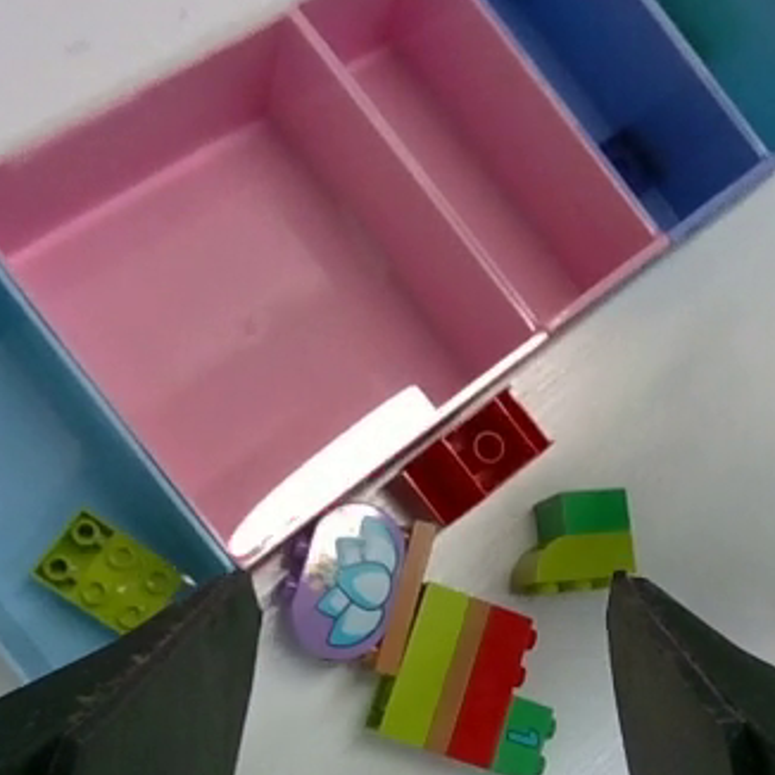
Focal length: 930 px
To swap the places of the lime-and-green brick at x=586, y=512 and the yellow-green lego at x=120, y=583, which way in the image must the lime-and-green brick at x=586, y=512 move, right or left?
Left
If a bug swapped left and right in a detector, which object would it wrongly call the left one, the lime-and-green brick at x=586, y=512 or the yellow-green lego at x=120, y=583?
The lime-and-green brick
